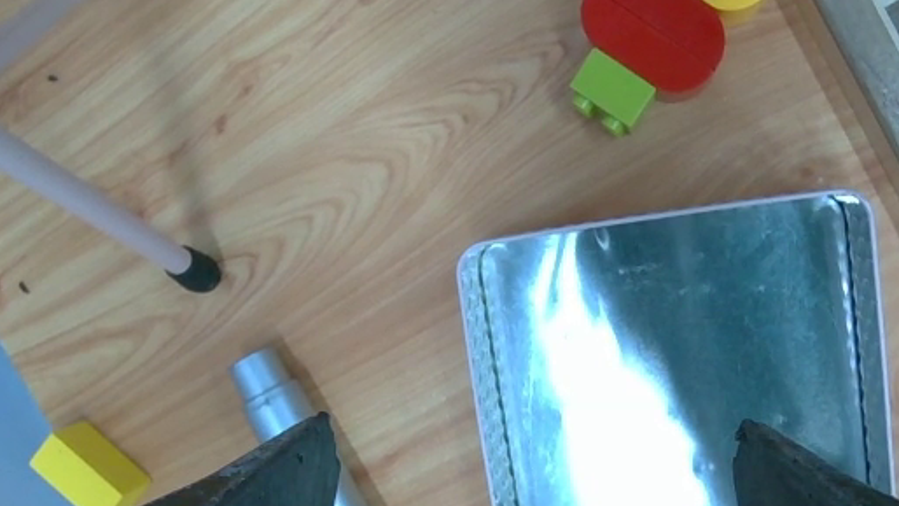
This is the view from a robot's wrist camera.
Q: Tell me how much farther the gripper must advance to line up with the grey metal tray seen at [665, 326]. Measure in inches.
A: 6.1
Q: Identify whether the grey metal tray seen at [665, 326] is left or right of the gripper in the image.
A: right
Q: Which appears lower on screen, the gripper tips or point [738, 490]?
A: point [738, 490]
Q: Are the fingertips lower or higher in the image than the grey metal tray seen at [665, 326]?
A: lower
